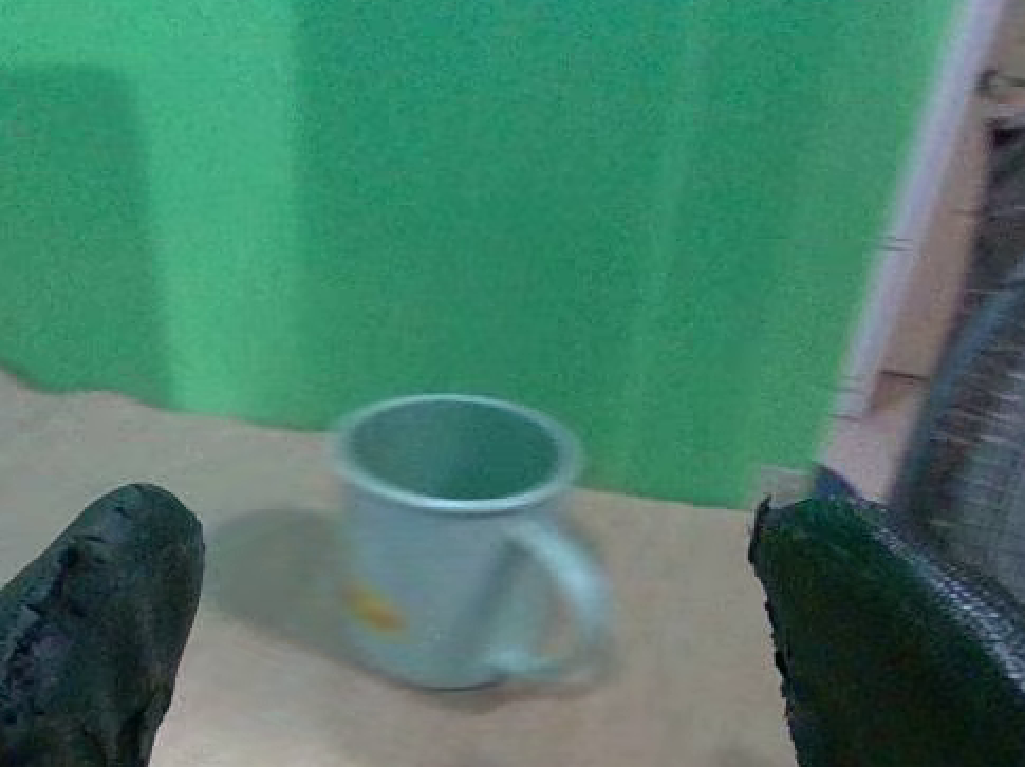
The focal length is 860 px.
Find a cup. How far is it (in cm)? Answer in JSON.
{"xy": [453, 541], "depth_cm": 25.4}
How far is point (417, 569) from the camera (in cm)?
26.0
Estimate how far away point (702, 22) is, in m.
0.324
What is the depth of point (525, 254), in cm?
38.3
